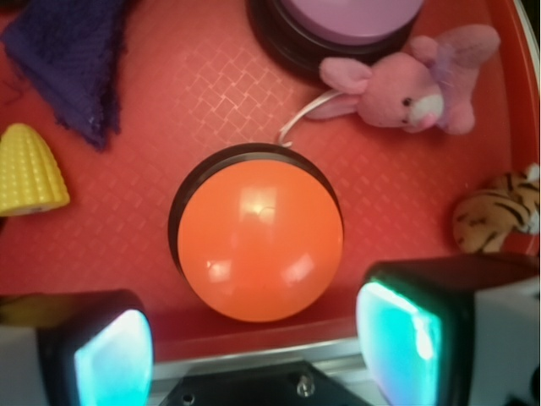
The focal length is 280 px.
A string stretched from pixel [478, 65] to pixel [277, 293] would measure 14 cm.
Taking depth into account, pixel [74, 163] and pixel [193, 242] are 8 cm apart.
Seen from the camera, of pixel [74, 163] and pixel [391, 74] the further one is pixel [74, 163].
